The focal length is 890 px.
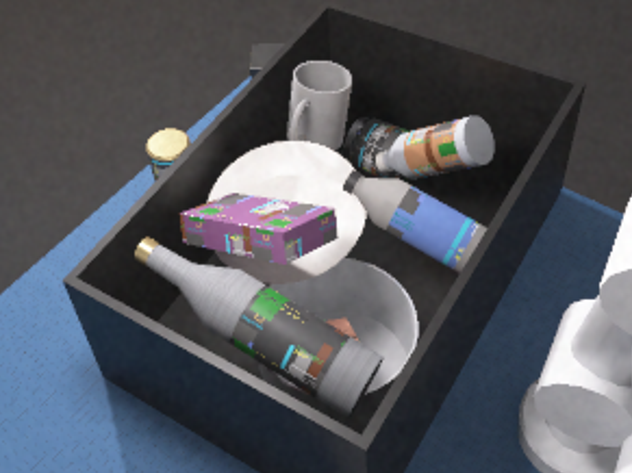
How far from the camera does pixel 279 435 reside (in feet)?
3.240

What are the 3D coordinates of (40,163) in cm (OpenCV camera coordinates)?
(-85.0, -22.2, 268.6)

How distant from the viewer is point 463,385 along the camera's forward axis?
3.856 feet

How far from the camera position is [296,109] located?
119.1 cm

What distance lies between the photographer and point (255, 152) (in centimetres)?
121.7

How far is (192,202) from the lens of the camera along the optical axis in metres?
1.201

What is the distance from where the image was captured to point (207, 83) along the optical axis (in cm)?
288.2

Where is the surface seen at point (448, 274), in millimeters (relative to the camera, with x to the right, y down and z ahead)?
(184, 52, 1279)

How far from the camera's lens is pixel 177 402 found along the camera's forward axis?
1102 mm

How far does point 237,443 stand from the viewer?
42.61 inches

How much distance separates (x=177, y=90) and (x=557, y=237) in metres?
1.811

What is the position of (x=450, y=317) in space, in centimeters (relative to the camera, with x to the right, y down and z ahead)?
(14.6, 8.7, 100.2)

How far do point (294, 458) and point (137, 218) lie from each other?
341 millimetres

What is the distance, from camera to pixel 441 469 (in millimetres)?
1107
